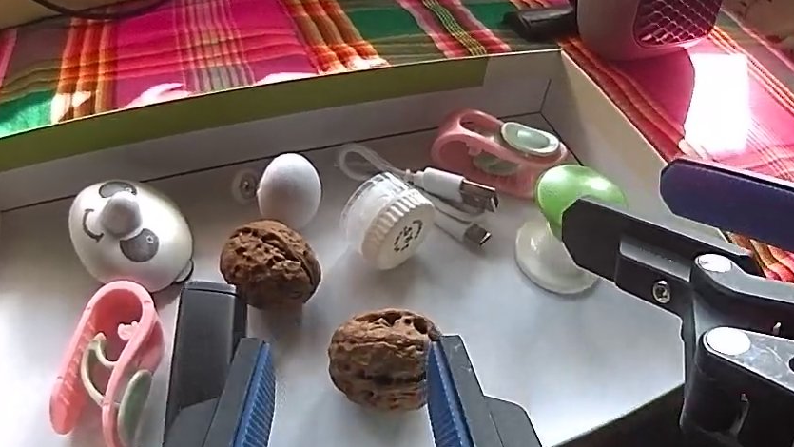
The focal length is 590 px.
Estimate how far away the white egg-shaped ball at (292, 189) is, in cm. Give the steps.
Real span ≈ 2.2 cm
Edge pixels: (259, 178), (320, 200)
Span in the image = √((320 - 259)² + (200 - 178)²) = 65 px
Distance from the camera = focal length × real span / span in the image = 590 × 2.2 / 65 = 20.0 cm
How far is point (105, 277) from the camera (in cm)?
16.7
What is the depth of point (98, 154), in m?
0.20
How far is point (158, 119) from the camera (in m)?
0.20
